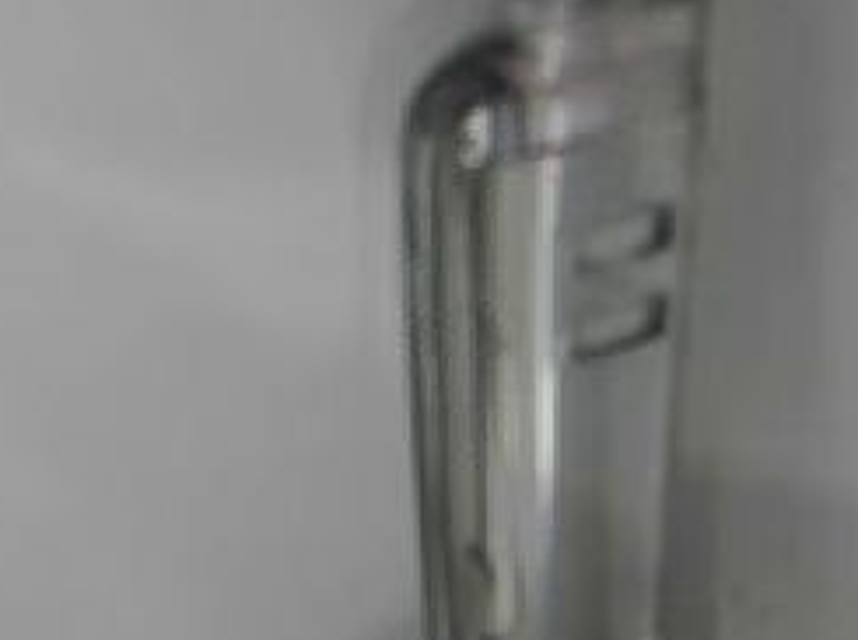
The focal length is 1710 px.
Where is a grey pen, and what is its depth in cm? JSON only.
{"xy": [551, 148], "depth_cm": 9.0}
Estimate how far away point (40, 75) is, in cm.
9.2
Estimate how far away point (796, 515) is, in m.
0.11
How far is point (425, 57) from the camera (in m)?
0.09
